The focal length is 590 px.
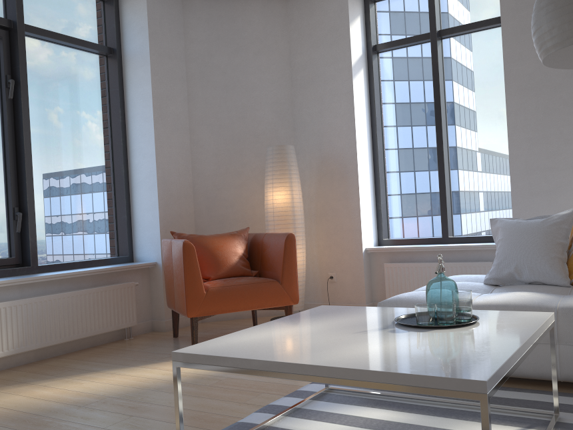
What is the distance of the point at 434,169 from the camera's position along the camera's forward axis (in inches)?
213

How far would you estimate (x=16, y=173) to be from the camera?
4434mm

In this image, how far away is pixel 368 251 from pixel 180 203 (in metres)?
1.75

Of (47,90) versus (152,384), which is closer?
(152,384)

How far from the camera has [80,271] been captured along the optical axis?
446cm

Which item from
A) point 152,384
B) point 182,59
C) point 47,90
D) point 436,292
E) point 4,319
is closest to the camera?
point 436,292

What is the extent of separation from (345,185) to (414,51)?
4.62 ft

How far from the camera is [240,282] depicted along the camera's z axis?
4.28 meters

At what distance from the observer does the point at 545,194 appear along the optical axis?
4.47 meters

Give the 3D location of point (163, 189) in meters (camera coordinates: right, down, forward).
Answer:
(-1.07, -0.22, 5.13)

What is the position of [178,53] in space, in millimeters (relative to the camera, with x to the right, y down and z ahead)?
(-984, -1471, 5389)

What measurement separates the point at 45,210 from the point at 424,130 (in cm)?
335

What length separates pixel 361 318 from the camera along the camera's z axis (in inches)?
100

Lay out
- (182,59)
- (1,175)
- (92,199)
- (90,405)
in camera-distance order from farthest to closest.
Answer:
(182,59), (92,199), (1,175), (90,405)

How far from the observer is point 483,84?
516cm

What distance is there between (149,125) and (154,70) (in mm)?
481

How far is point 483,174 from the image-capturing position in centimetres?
517

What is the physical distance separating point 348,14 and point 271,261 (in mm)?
2406

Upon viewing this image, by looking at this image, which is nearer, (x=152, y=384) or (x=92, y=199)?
(x=152, y=384)

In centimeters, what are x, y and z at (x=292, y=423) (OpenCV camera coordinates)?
(2, 90, 253)

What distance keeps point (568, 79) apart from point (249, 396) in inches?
129

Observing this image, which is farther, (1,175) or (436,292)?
(1,175)

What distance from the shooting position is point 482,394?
150 cm
